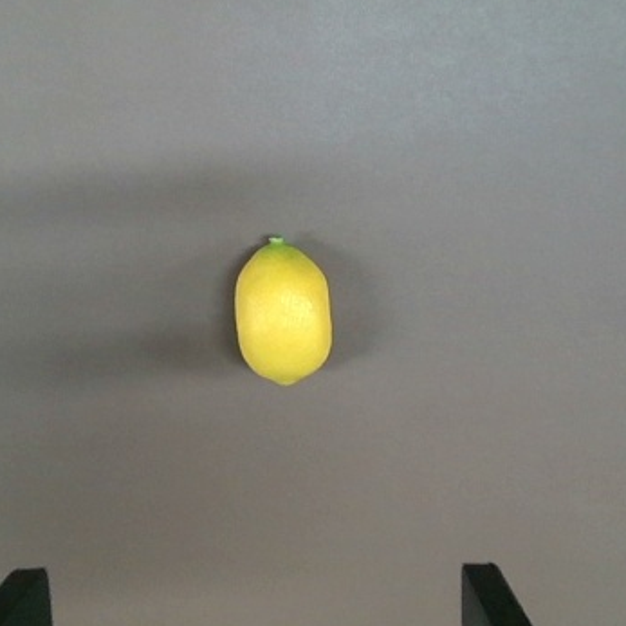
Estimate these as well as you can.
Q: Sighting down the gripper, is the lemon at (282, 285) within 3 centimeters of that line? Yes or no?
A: no
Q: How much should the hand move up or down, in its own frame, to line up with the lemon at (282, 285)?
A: 5.1 centimeters up
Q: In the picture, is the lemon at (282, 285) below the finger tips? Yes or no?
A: no
